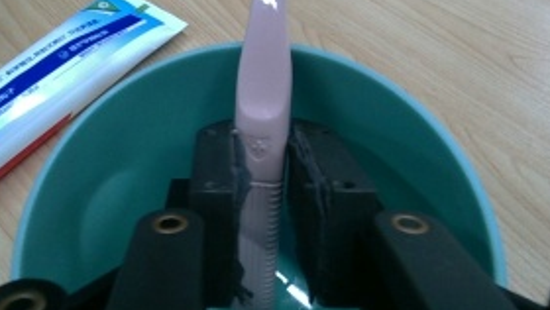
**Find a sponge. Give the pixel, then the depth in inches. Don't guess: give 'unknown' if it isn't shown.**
unknown

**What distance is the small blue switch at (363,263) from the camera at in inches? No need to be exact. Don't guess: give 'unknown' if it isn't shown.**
unknown

